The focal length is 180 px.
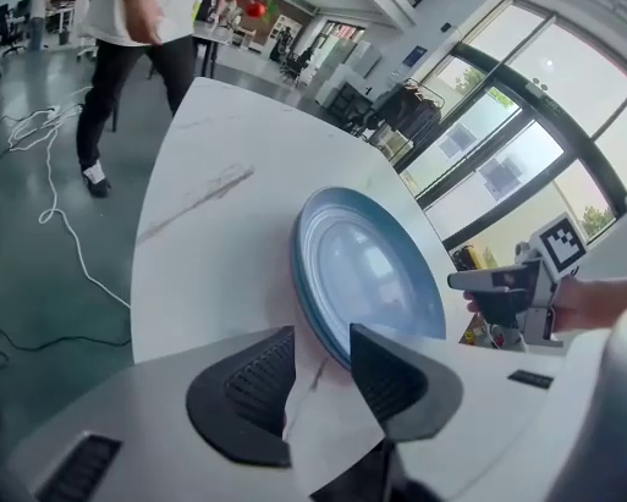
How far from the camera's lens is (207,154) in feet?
0.700

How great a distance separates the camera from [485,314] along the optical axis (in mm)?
190

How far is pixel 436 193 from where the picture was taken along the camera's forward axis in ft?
7.949

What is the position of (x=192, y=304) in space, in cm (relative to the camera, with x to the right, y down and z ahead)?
(-9.8, 4.5, 13.5)

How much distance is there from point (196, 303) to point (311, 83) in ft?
17.649

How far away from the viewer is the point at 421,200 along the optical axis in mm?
2636

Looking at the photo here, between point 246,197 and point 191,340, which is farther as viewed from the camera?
point 246,197

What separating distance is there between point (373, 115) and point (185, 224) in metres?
3.705

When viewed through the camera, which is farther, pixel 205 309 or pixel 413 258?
pixel 413 258

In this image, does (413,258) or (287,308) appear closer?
(287,308)

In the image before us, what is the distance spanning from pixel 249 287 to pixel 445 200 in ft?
10.230

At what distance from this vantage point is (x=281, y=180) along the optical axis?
0.879 ft

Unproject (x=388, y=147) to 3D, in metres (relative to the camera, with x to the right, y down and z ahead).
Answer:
(1.465, -2.043, 3.166)

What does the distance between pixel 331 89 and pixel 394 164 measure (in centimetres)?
208.1

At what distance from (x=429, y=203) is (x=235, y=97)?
3012 mm

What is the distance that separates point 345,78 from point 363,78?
0.388m

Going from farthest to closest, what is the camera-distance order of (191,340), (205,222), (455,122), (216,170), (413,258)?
(455,122), (413,258), (216,170), (205,222), (191,340)

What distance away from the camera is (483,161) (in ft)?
5.966

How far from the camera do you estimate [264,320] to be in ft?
0.529

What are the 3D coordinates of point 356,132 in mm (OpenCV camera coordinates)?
(807, -2264, 3082)

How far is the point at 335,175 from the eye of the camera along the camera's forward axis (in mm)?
365

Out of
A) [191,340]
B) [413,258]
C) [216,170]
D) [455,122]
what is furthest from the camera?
[455,122]

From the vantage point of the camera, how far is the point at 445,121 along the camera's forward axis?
2078 mm
